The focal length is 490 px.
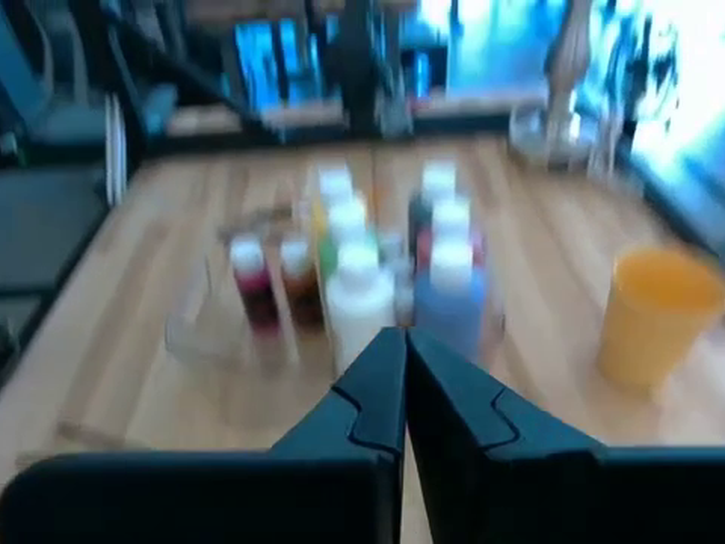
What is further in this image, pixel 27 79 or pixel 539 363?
pixel 27 79

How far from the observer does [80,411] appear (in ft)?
1.458

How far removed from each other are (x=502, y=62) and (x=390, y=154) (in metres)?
2.102

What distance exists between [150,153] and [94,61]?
0.156 metres

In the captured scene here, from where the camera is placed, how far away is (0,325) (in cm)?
47.2

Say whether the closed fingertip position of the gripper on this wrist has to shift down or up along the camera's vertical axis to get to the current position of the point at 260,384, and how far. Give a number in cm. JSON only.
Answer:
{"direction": "down", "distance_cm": 8.7}

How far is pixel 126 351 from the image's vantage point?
1.627ft

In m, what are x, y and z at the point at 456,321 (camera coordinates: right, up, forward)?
(0.063, -0.033, 0.324)

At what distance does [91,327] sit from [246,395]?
20.9 cm

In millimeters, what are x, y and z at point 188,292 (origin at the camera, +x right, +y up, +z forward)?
(-199, -23, 556)

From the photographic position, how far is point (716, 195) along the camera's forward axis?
2087mm

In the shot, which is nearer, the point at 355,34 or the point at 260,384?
the point at 260,384

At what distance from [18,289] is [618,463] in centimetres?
225.9

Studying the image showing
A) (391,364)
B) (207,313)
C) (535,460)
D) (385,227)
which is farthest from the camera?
(385,227)

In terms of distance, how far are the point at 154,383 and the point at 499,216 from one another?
44.2cm

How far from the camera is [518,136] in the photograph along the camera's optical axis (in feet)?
2.321

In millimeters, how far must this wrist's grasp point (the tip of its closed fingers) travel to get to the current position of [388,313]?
229

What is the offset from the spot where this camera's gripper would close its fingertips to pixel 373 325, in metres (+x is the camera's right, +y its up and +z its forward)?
(-0.004, -0.019, 0.225)

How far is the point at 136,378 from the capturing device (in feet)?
1.537

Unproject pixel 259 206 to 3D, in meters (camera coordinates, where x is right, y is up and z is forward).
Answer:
(-0.144, 0.092, 0.681)

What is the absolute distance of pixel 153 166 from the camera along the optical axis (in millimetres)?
790

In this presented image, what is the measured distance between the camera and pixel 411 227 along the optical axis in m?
0.413

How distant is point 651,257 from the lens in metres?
0.401

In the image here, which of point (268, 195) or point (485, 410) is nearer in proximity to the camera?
point (485, 410)

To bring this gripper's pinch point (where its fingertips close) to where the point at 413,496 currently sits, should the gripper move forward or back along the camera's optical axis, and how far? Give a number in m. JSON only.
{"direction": "forward", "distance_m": 0.257}

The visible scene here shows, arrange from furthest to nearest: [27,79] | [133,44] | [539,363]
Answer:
[27,79] > [133,44] > [539,363]

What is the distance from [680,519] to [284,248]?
415 mm
